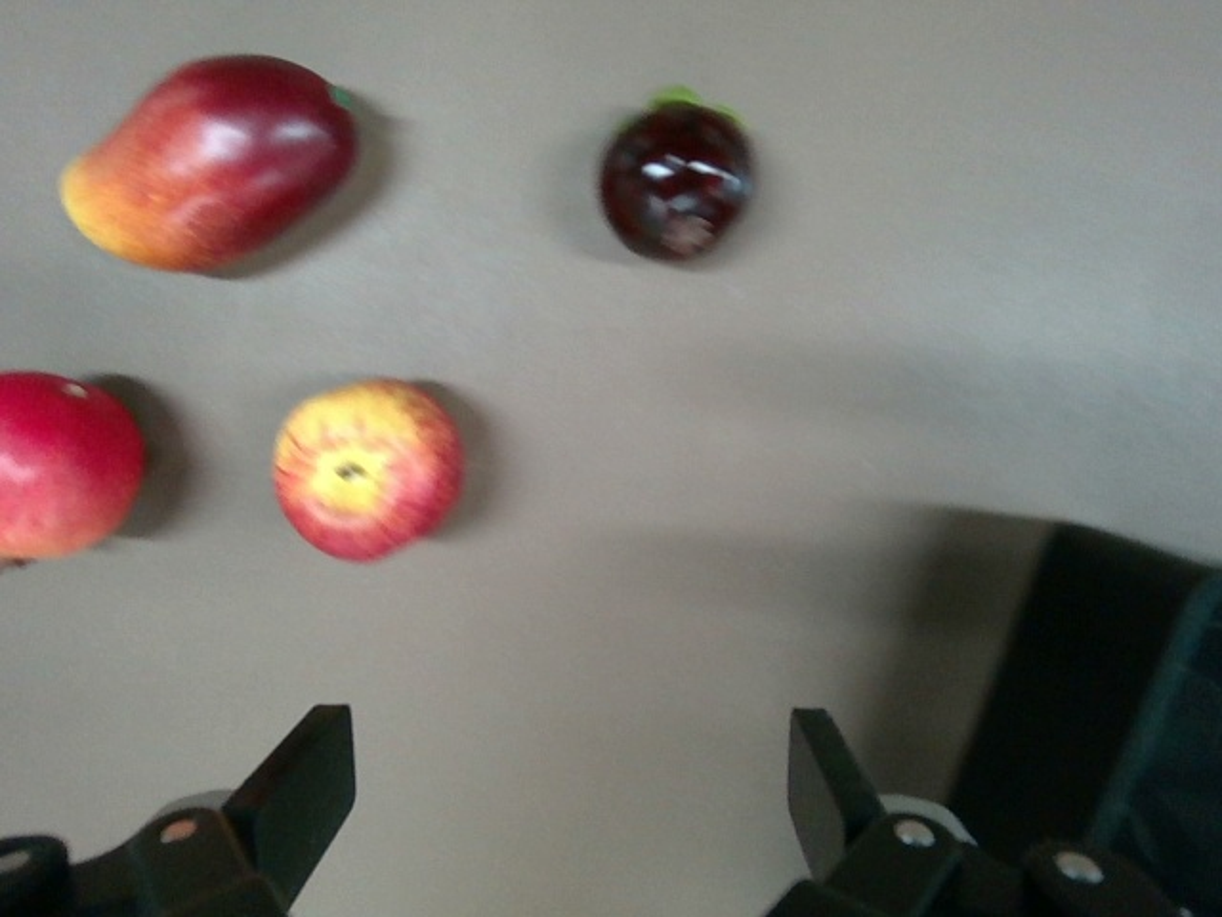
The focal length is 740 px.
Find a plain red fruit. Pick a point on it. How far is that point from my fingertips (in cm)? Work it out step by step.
Where the fingertips would meet: at (570, 746), depth ≈ 16.4 cm
Plain red fruit: at (60, 465), depth ≈ 29.2 cm
Forward = object depth − fingertip depth = 29.2 − 16.4 = 12.8 cm
Right of the fingertips ≈ -21.1 cm
Down from the fingertips ≈ -6.3 cm
Distance = √(forward² + right² + down²) = √(12.8² + (-21.1)² + (-6.3)²) = 25.5 cm
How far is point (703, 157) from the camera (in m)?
0.271
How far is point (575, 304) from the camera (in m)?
0.333
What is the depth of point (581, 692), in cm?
36.7
